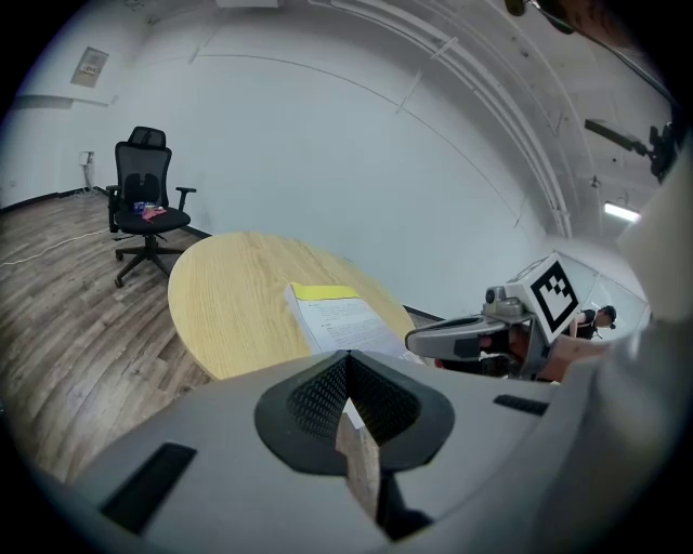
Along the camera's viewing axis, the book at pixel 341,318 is 29 cm out.
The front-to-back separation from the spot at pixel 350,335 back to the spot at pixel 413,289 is 192 cm.
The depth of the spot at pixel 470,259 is 209 cm.
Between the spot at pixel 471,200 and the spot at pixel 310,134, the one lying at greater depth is the spot at pixel 471,200.
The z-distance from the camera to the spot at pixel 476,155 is 147 cm.
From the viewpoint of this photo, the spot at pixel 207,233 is 153 cm away.
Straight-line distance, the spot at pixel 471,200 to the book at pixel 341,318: 242 cm.
